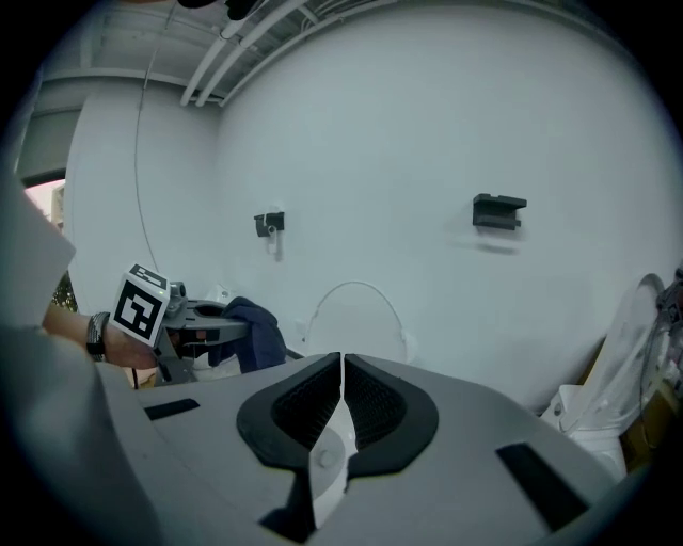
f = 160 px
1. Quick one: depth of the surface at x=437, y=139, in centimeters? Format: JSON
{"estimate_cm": 46.6}
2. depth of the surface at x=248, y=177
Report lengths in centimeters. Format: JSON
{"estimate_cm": 100.7}
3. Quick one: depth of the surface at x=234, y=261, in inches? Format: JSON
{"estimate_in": 51.2}
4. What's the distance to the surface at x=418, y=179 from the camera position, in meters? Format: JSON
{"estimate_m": 0.544}
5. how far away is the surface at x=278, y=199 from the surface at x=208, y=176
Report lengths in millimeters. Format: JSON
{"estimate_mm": 1150}
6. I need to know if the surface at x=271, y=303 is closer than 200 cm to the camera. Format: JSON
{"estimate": true}
